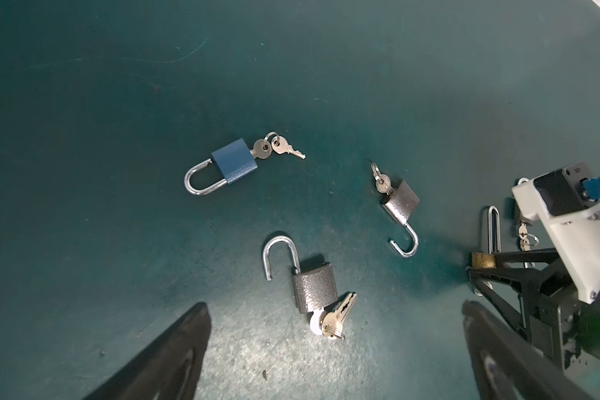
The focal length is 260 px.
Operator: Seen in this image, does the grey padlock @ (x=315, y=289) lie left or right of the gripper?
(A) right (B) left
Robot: B
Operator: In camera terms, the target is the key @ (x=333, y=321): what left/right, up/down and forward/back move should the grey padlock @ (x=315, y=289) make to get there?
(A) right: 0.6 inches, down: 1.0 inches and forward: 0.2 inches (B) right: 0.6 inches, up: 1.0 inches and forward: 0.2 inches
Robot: A
